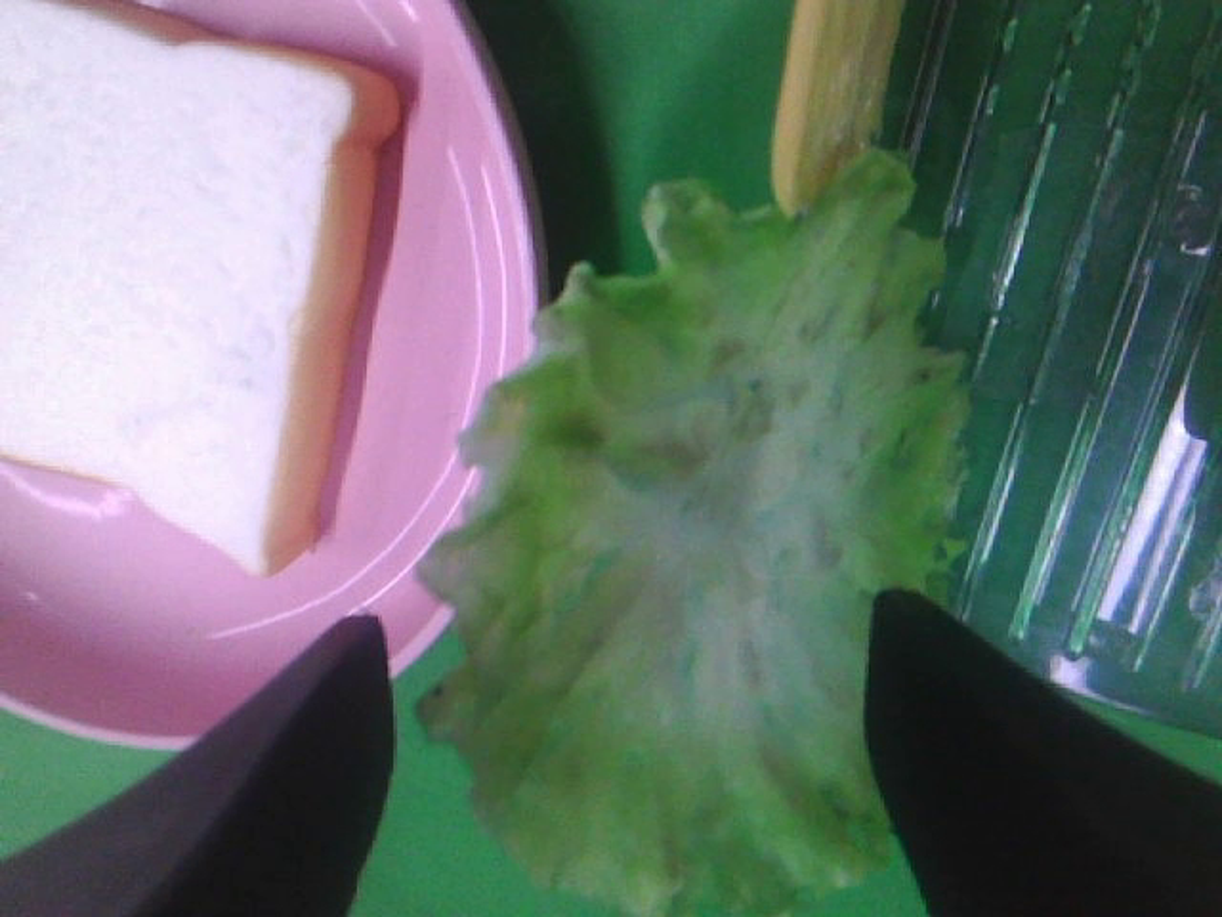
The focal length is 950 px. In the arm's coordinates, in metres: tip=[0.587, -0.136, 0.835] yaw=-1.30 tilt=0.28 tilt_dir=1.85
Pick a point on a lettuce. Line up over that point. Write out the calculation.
Lettuce: pixel (707, 572)
Where the gripper would land: (641, 609)
Gap right in the picture ≈ 0.008 m
Gap up in the picture ≈ 0.001 m
Picture right, in the arm's axes = (cos(yaw), sin(yaw)) = (cos(-1.30), sin(-1.30)) = (0.267, -0.964)
Picture up, in the arm's axes = (-sin(yaw), cos(yaw)) = (0.964, 0.267)
Move = gap right × picture right + gap up × picture up = 0.008 × (0.267, -0.964) + 0.001 × (0.964, 0.267) = (0.003, -0.007) m
Goal = tip + move = (0.587, -0.136) + (0.003, -0.007) = (0.590, -0.143) m
Distance to move = √(0.003² + (-0.007)²) = 0.008 m
Lined up before the move (within 0.02 m)? 0.008 < 0.02, so yes
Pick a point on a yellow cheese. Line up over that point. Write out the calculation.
Yellow cheese: pixel (831, 86)
Where the gripper would land: (641, 609)
Gap right in the picture ≈ 0.018 m
Gap up in the picture ≈ 0.070 m
Picture right, in the arm's axes = (cos(yaw), sin(yaw)) = (cos(-1.30), sin(-1.30)) = (0.267, -0.964)
Picture up, in the arm's axes = (-sin(yaw), cos(yaw)) = (0.964, 0.267)
Move = gap right × picture right + gap up × picture up = 0.018 × (0.267, -0.964) + 0.070 × (0.964, 0.267) = (0.072, 0.001) m
Goal = tip + move = (0.587, -0.136) + (0.072, 0.001) = (0.659, -0.135) m
Distance to move = √(0.072² + 0.001²) = 0.072 m
Lined up before the move (within 0.02 m)? 0.072 ≥ 0.02, so no
